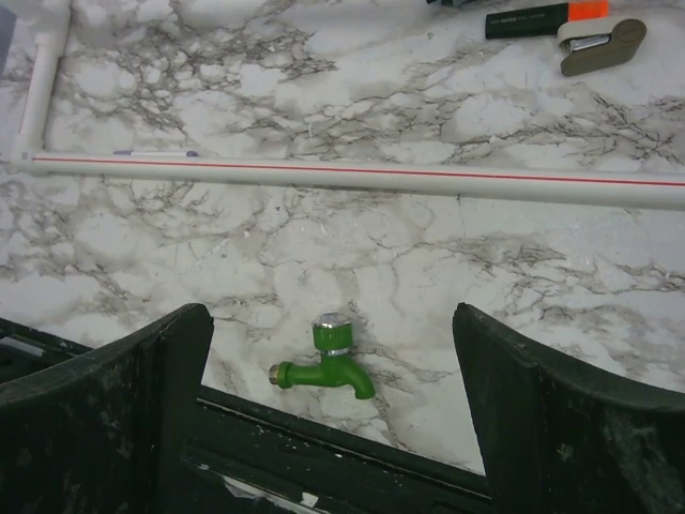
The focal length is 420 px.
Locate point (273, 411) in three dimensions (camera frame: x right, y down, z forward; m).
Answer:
(-0.077, 0.161, 0.444)

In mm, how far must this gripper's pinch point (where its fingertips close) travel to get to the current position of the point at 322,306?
292

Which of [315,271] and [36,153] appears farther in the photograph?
[36,153]

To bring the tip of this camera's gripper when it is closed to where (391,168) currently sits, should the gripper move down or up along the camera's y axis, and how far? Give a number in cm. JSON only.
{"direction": "up", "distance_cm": 11.1}

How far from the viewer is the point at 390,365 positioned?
41.1 centimetres

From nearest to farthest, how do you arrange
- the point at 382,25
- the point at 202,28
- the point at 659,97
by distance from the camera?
the point at 659,97 → the point at 382,25 → the point at 202,28

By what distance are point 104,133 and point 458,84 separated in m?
0.460

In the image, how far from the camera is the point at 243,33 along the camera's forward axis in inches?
20.04

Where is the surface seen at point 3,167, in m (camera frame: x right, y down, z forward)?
(-0.505, -0.136, 0.612)

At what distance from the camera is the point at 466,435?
0.384 m

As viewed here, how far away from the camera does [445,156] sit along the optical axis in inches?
16.44

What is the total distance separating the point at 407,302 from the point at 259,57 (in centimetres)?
33.8

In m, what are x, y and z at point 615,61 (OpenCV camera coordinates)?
(0.244, -0.179, 0.374)

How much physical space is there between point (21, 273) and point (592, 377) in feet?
2.307

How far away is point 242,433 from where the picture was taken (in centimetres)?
45.1

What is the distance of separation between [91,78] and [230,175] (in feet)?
0.941

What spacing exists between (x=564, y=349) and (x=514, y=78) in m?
0.261

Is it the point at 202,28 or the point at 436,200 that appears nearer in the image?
the point at 436,200

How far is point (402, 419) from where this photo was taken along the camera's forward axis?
0.402 m

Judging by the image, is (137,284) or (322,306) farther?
(137,284)

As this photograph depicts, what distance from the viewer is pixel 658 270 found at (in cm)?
35.3

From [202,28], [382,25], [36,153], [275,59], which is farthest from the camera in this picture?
[36,153]

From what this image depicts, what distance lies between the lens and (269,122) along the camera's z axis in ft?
1.586

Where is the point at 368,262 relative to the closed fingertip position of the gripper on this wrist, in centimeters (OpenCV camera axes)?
(2.9, -1.7, 28.0)

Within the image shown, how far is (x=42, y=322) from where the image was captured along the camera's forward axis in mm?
555

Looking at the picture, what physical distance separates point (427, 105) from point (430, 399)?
0.293 meters

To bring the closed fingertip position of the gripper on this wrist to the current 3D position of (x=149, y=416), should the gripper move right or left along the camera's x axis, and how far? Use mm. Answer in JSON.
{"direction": "left", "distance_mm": 43}
